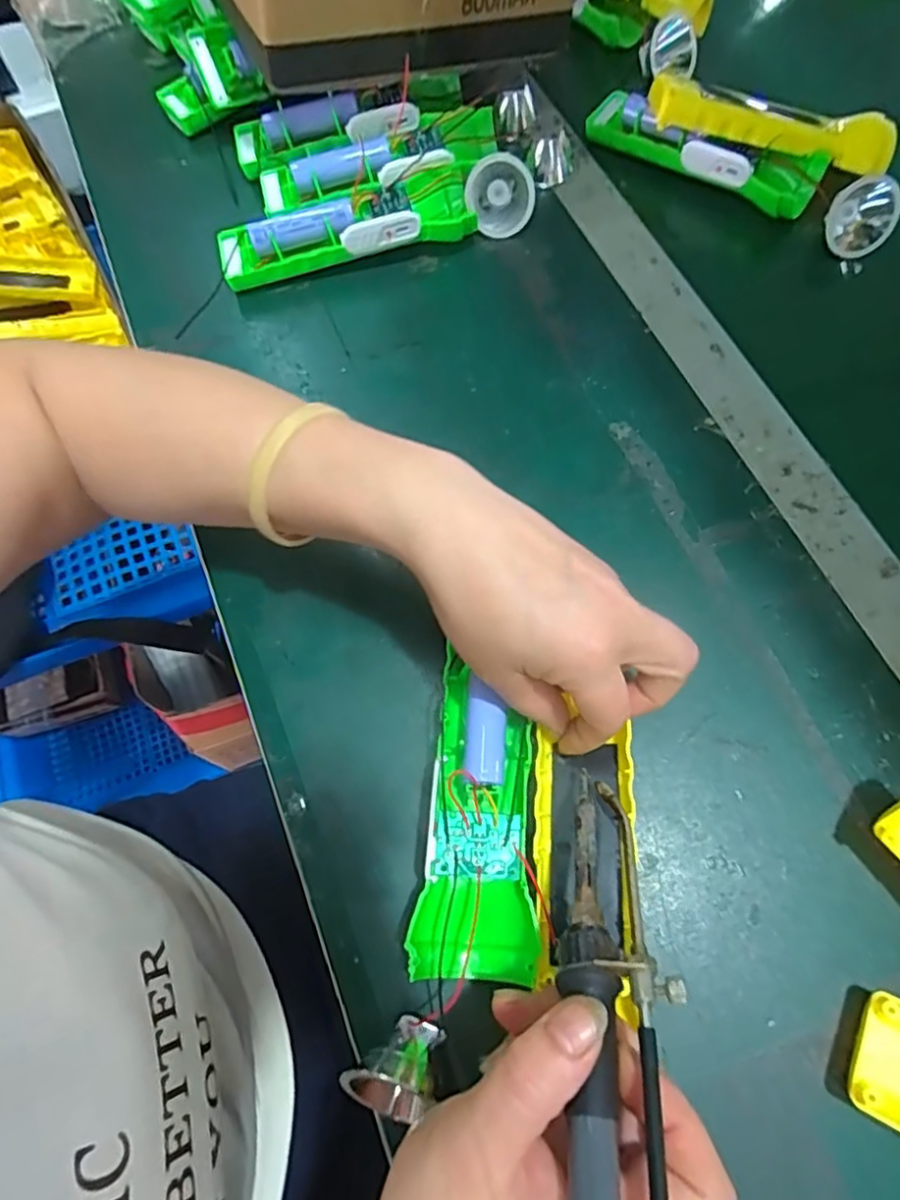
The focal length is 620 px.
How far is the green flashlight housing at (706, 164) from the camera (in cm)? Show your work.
Edges: (586, 117), (814, 195)
Actual size ≈ 16.7 cm
Size in pixels = √((814 - 586)² + (195 - 117)²) = 241 px
Depth = focal length × actual size / size in pixels = 620 × 16.7 / 241 = 43.0 cm
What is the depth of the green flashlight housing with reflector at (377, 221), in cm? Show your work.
Edges: (217, 250), (536, 185)
Actual size ≈ 21.2 cm
Size in pixels = √((536 - 217)² + (250 - 185)²) = 326 px
Depth = focal length × actual size / size in pixels = 620 × 21.2 / 326 = 40.3 cm
